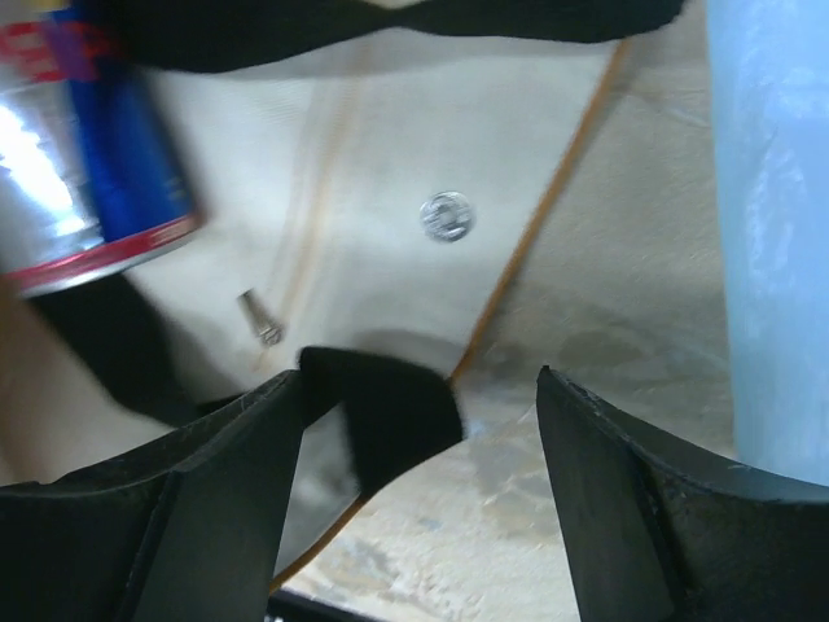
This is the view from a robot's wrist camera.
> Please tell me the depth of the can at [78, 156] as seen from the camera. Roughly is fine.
133 mm
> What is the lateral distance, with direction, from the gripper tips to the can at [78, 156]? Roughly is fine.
Left by 90 mm
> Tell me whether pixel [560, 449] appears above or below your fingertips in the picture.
Below
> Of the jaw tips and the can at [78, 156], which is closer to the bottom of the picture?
The jaw tips
